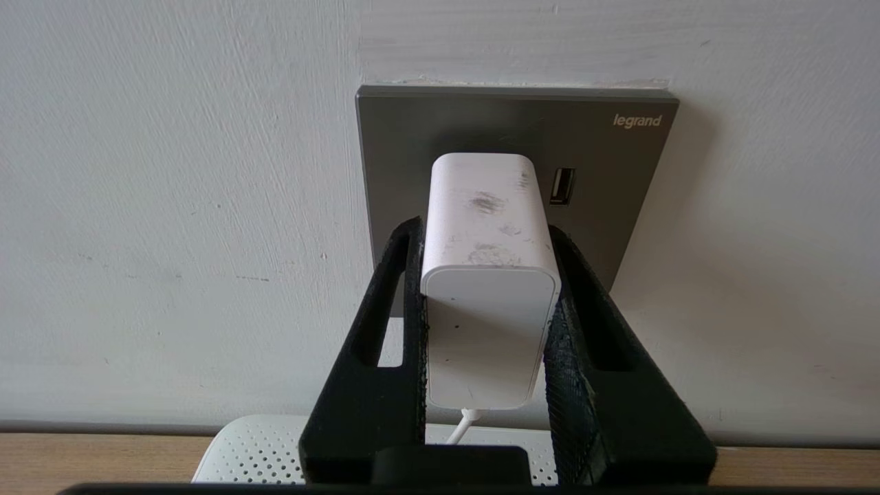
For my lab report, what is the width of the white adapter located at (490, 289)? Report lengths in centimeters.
3.0 cm

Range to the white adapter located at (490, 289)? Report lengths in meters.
0.098 m

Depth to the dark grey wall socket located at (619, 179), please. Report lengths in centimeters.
13.1 cm

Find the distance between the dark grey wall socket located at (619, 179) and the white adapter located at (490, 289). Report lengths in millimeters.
61 mm

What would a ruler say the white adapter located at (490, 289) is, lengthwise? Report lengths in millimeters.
71 mm

